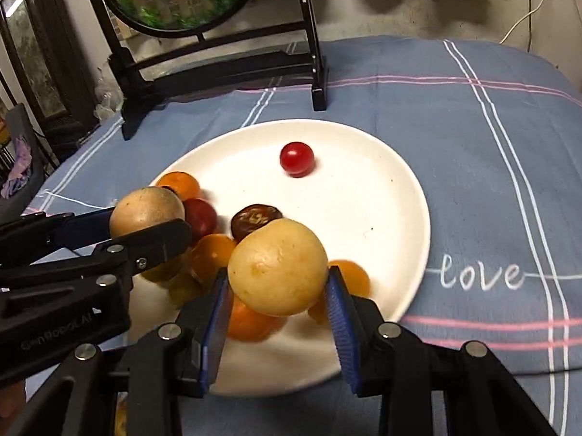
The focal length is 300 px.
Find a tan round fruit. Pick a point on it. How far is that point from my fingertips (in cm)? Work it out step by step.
Where the fingertips would meet: pixel (283, 281), depth ~ 12.9 cm
Tan round fruit: pixel (278, 269), depth ~ 9.7 cm
Ahead = object depth - fingertip depth = 9.7 - 12.9 = -3.2 cm
Right of the fingertips ~ -0.2 cm
Down from the fingertips ~ -1.3 cm
Distance = sqrt(ahead**2 + right**2 + down**2) = sqrt((-3.2)**2 + (-0.2)**2 + (-1.3)**2) = 3.5 cm
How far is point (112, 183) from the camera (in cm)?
36.9
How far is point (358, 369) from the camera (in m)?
0.064
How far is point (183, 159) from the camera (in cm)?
29.9
